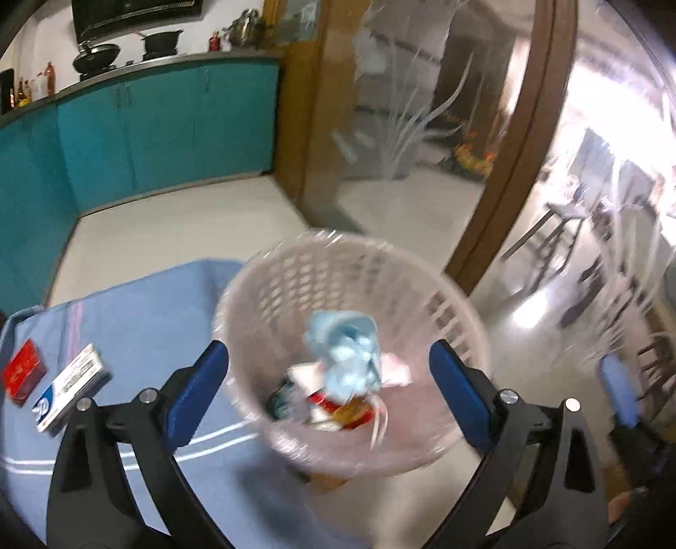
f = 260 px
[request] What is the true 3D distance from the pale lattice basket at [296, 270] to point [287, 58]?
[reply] roughly 1.307 meters
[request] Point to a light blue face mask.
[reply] [347, 355]
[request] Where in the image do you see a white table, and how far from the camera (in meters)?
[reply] I'd need a view that shows the white table, and this one doesn't.
